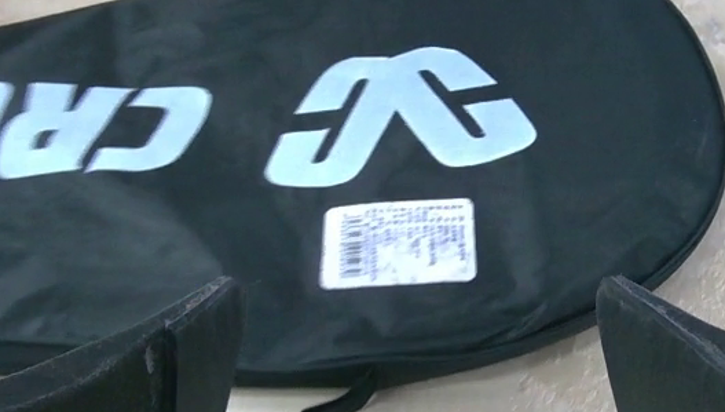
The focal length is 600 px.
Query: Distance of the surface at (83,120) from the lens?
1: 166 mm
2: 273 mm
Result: 2
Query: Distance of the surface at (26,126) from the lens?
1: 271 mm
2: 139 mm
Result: 1
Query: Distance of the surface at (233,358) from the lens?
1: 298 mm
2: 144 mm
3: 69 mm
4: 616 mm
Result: 2
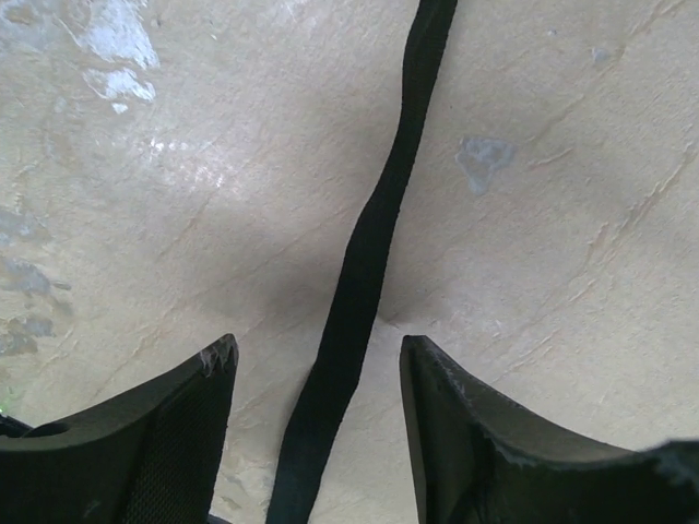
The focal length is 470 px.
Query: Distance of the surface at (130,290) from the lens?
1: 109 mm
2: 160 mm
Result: 2
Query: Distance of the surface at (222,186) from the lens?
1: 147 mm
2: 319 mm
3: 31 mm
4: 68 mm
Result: 1
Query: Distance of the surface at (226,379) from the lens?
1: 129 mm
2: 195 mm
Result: 1
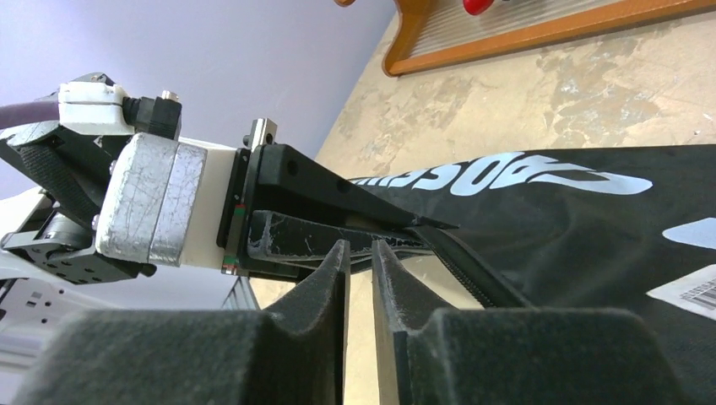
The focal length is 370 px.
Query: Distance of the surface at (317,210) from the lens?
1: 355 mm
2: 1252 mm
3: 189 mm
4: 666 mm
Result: 3
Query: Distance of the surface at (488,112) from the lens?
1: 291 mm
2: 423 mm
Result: 2
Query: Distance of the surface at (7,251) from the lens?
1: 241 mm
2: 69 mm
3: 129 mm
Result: 1
